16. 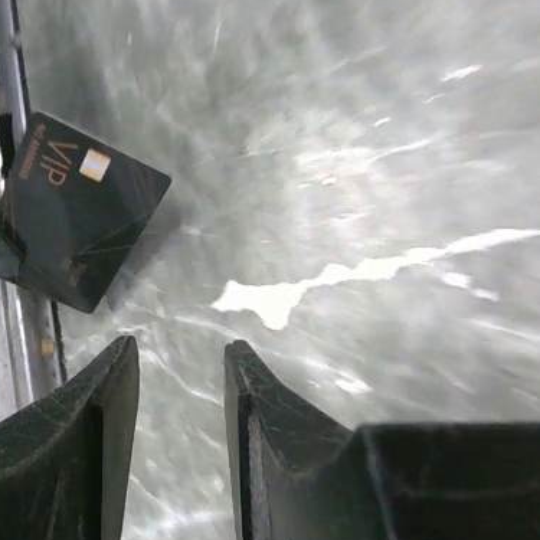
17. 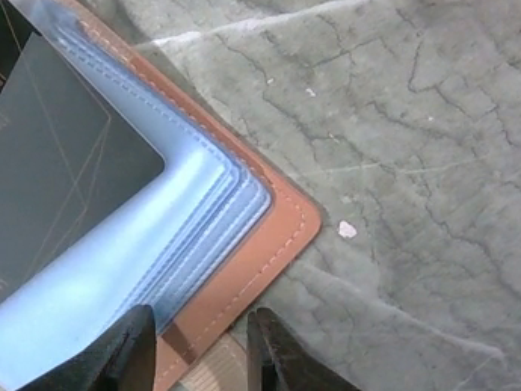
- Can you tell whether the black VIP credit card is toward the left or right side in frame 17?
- Left
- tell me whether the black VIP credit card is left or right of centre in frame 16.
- Left
